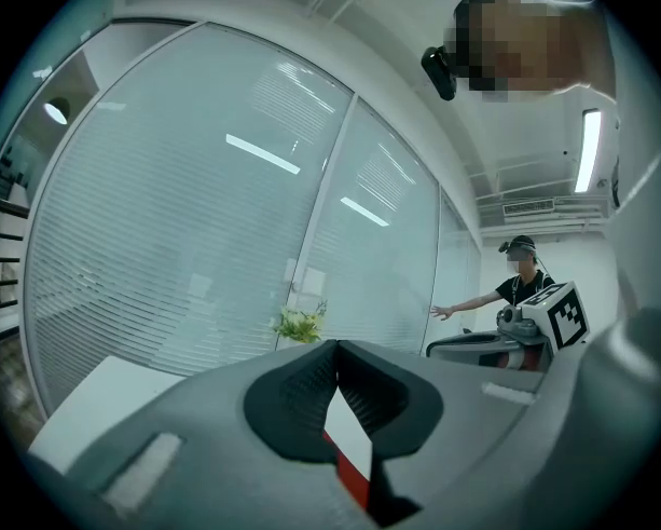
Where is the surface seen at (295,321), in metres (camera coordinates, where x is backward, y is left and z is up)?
(-0.394, 0.087, -0.142)

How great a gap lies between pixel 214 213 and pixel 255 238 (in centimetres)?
15.1

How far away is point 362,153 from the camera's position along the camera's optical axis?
752 mm

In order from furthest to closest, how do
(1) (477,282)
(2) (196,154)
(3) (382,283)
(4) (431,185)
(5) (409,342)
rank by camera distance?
(1) (477,282) > (4) (431,185) > (5) (409,342) > (3) (382,283) > (2) (196,154)

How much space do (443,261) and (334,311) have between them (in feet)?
3.695

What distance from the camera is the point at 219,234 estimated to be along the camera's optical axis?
43.7 centimetres

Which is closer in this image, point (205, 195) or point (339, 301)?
point (205, 195)

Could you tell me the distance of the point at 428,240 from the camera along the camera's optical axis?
3.553ft

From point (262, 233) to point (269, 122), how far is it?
0.456 metres

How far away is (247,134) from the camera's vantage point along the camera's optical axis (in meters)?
0.457

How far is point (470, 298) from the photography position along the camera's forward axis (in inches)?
71.30

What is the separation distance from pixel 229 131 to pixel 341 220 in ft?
1.836

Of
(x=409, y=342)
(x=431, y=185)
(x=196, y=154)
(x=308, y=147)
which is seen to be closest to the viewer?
(x=196, y=154)

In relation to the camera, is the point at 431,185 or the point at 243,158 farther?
the point at 431,185

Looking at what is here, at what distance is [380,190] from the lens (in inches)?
32.07

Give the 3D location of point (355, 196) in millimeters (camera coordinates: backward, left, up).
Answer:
(-722, -116, 319)

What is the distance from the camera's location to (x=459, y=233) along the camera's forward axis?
1529 mm

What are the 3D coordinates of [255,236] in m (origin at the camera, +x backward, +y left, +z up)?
(-0.497, 0.245, 0.091)

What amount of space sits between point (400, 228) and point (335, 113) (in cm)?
72.7

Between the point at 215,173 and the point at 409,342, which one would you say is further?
the point at 409,342

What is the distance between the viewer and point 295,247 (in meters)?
0.571

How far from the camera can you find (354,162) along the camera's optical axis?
0.720 metres

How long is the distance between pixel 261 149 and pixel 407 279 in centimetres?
98.4
